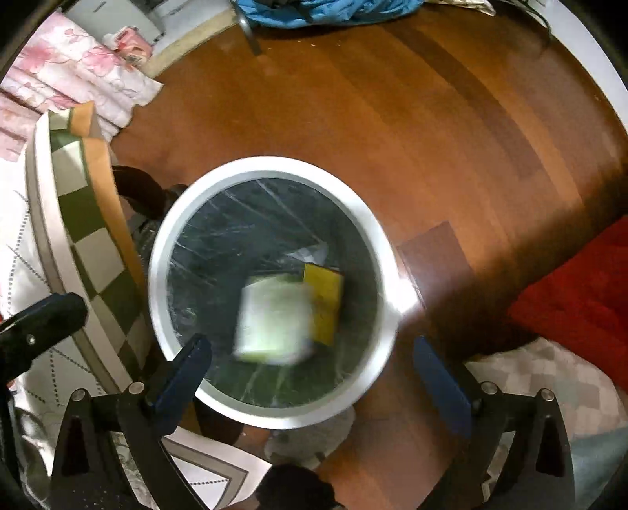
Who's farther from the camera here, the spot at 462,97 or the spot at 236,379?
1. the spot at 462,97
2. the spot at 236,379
1. the spot at 462,97
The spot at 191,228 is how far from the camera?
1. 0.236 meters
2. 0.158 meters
1. 0.236 meters
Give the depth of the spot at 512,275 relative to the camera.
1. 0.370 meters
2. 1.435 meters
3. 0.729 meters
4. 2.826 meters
1. 0.370 meters
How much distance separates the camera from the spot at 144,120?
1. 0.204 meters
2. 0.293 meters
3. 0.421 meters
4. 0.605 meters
4. 0.605 meters
